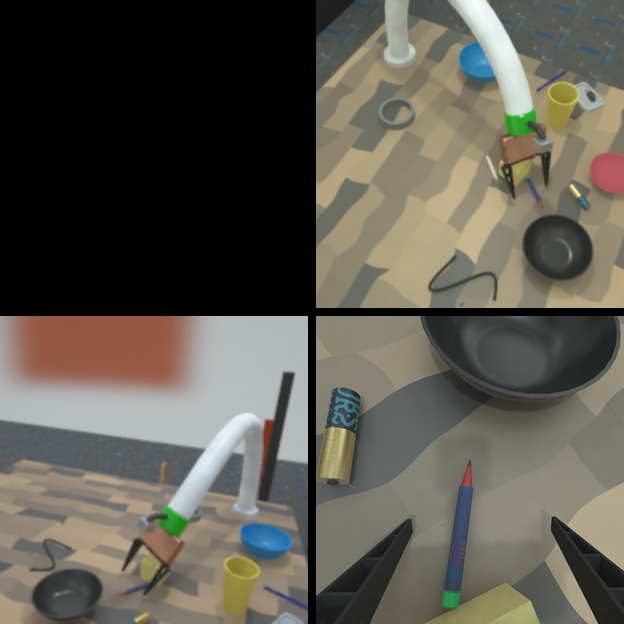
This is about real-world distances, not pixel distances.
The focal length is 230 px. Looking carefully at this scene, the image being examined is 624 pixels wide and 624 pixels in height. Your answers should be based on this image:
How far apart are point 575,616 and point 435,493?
121 mm

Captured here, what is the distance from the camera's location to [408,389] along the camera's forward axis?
7.38 inches

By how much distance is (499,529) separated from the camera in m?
0.158

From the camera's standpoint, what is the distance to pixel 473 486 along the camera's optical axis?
0.545ft

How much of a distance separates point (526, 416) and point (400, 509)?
120 millimetres

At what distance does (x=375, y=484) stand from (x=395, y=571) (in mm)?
59

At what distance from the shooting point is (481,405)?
0.615ft

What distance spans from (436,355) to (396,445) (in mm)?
88

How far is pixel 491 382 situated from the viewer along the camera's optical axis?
18.9 centimetres

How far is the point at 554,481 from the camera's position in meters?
0.171

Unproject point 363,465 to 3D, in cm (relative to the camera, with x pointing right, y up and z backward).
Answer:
(-7.5, 0.3, -16.6)

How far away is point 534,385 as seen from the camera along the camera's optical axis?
192mm

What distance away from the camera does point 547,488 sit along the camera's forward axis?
169 mm

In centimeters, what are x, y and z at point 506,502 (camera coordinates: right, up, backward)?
(2.6, -2.3, -16.4)

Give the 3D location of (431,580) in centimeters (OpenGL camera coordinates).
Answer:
(-2.4, -6.9, -14.6)

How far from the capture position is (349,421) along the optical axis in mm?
159

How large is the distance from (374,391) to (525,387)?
121 mm
